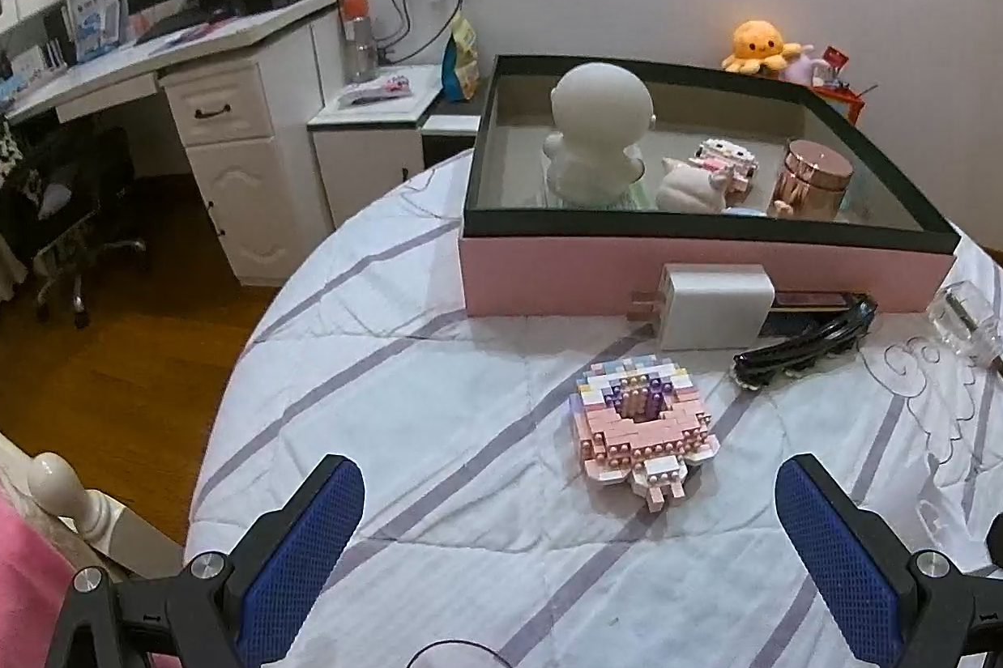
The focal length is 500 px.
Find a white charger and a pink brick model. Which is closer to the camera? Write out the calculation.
White charger: pixel (710, 306), depth ≈ 21.3 cm
Pink brick model: pixel (641, 431), depth ≈ 17.1 cm
Compare the depths: 17.1 < 21.3
Closer: pink brick model
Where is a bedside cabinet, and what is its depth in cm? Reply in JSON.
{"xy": [381, 138], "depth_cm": 107.6}
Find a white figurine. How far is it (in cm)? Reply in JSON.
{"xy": [598, 129], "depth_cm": 21.3}
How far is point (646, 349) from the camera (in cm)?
22.8
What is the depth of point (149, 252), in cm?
132.3
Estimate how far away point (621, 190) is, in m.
0.242
